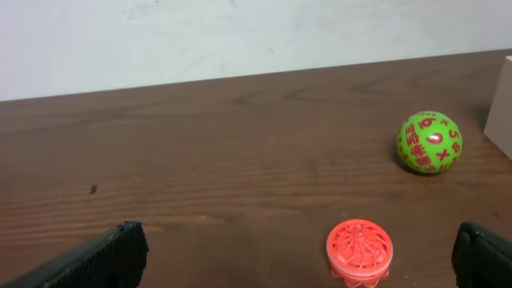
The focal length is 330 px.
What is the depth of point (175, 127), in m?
0.470
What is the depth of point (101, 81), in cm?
57.9
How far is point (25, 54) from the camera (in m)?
0.538
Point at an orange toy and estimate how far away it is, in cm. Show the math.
Position in the image: (359, 243)
Edges: (359, 219), (359, 284)
Span in pixels = 284 − 219 = 65 px
True span ≈ 5.2 cm
Depth = focal length × true span / span in pixels = 330 × 5.2 / 65 = 26.4 cm
